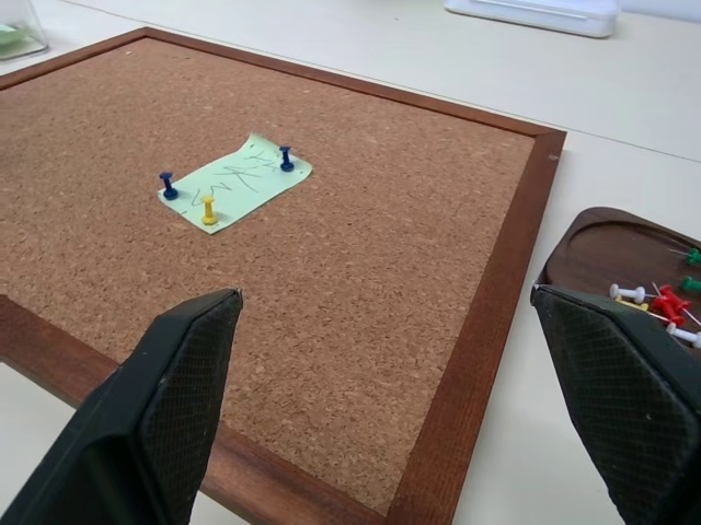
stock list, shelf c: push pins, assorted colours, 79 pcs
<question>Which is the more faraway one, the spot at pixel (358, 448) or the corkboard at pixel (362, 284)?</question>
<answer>The corkboard at pixel (362, 284)</answer>
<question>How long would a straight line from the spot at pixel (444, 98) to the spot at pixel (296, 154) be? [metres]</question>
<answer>Approx. 0.153 m</answer>
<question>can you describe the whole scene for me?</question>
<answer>a corkboard with a brown wooden frame lies on a white surface, with a scribbled pale green note held down by two blue pins and a yellow one. to the right is a dark brown tray with green, white, red and yellow push pins, and parts of a clear container and a white box show along the top edge. two black gripper fingers reach in from the bottom.</answer>
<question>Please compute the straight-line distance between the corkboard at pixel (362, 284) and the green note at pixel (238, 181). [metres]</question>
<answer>Approx. 0.102 m</answer>
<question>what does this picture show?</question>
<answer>a wood-framed corkboard on a white surface with a pale green note pinned to it, a dark brown tray of push pins to the right, and two black gripper fingers in front.</answer>
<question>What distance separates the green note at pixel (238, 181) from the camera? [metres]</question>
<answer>Approx. 0.246 m</answer>
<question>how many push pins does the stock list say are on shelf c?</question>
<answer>79 pcs</answer>
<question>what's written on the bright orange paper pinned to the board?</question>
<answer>the paper on the board is actually pale green, with some illegible dark scribbles on it.</answer>
